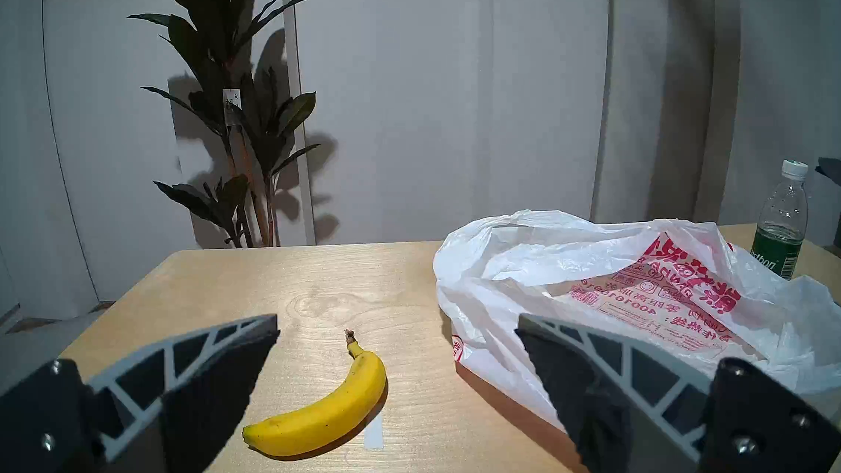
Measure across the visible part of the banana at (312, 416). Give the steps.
True span ≈ 11.3 cm
Opposite edges: (271, 457), (377, 355)
Span in pixels = sqrt((377 - 271)^2 + (457 - 355)^2) = 147 px
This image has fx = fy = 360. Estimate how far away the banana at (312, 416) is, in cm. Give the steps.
Distance from the camera = focal length * true span / span in pixels = 360 * 11.3 / 147 = 27.7 cm
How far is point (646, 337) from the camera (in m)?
0.35
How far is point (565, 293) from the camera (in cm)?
43.8
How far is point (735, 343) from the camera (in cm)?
31.5
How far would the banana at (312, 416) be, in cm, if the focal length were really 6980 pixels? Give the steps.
Distance from the camera = focal length * true span / span in pixels = 6980 * 11.3 / 147 = 536.6 cm
